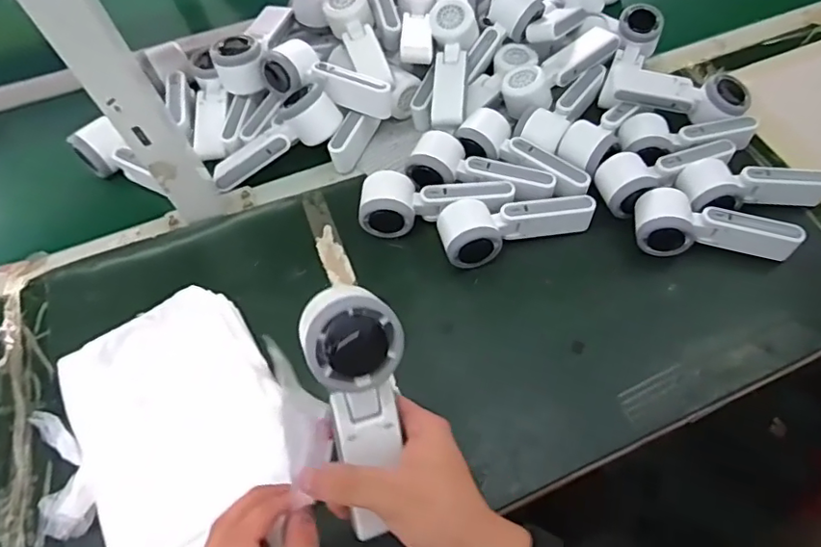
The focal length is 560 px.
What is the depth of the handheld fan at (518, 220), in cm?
60.1
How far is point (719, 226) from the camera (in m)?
0.572
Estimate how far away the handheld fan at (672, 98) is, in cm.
68.0
